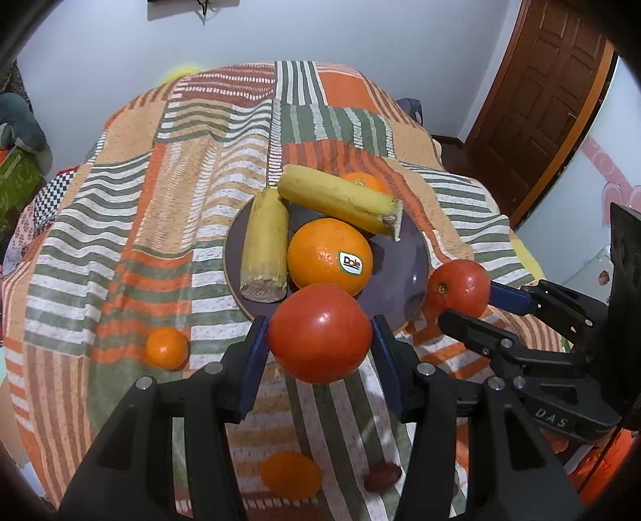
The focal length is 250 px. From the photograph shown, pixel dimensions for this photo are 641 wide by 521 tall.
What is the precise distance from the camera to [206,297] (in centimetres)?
19.4

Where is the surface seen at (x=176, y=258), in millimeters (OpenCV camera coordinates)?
(-144, 0, 214)

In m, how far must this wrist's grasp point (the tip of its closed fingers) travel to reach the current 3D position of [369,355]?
0.072

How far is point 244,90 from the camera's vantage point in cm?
37.8

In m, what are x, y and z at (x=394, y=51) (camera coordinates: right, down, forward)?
(0.420, -1.198, 1.007)

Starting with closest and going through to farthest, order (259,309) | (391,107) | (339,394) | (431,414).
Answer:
(431,414) < (339,394) < (259,309) < (391,107)

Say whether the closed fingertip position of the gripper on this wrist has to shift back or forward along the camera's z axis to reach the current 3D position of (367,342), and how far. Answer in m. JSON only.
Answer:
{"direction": "back", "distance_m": 0.027}

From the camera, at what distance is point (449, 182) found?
334mm

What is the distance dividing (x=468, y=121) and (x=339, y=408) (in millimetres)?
2343

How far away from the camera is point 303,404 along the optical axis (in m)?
0.152

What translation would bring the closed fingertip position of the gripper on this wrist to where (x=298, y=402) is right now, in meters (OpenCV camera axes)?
(-0.016, 0.066, 0.022)

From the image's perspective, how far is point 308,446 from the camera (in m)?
0.132

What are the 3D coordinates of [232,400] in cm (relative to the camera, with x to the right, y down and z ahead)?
(-2.7, 4.3, 6.3)

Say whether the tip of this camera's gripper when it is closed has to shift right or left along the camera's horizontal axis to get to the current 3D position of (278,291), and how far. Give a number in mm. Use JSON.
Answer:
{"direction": "left", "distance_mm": 33}

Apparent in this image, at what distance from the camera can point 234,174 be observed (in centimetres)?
25.9

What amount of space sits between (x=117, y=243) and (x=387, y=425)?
1.037ft

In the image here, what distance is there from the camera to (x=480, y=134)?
1571 millimetres

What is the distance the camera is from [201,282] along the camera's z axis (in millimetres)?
199

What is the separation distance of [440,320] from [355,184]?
0.121 meters

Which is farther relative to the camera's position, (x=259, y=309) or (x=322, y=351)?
(x=259, y=309)

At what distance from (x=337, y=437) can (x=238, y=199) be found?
24.0cm

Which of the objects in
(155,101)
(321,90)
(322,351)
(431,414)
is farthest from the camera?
(321,90)

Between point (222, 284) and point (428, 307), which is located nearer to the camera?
point (428, 307)

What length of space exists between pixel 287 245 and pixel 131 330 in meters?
0.155

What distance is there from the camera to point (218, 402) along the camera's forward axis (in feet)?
0.200

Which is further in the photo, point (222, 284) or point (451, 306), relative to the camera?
point (222, 284)

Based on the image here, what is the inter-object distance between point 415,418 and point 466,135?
237.4 centimetres
